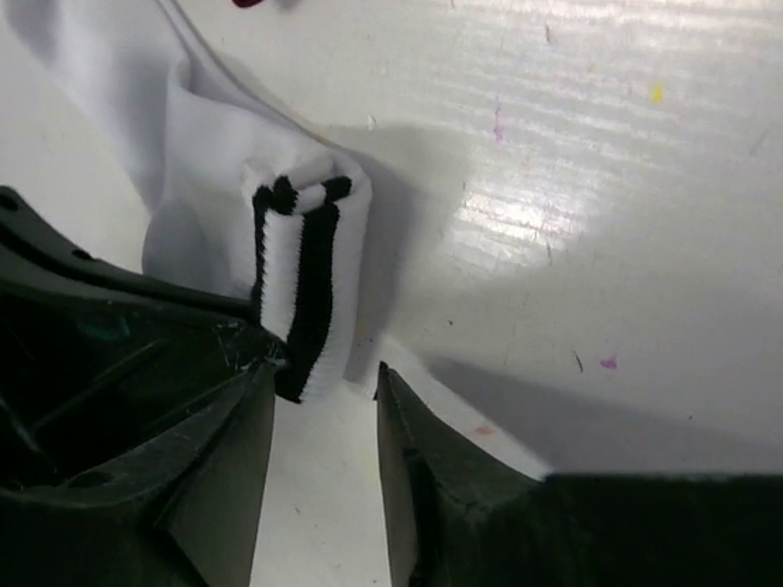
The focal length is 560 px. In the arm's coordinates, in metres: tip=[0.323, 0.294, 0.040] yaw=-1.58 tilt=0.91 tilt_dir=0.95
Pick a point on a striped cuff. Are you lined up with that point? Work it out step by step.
Striped cuff: at (304, 279)
Spot straight below the gripper: (389, 349)
Offset right in the picture ≈ -0.005 m
Offset up in the picture ≈ 0.027 m
Picture right, in the arm's axes = (cos(yaw), sin(yaw)) = (cos(-1.58), sin(-1.58)) = (-0.009, -1.000)
Picture up, in the arm's axes = (-sin(yaw), cos(yaw)) = (1.000, -0.009)
Move = offset right × picture right + offset up × picture up = -0.005 × (-0.009, -1.000) + 0.027 × (1.000, -0.009) = (0.027, 0.005) m
New position = tip + move = (0.323, 0.294) + (0.027, 0.005) = (0.350, 0.299) m
Length of the move = √(0.027² + 0.005²) = 0.027 m
Lined up (within 0.02 m)? 0.027 ≥ 0.02, so no
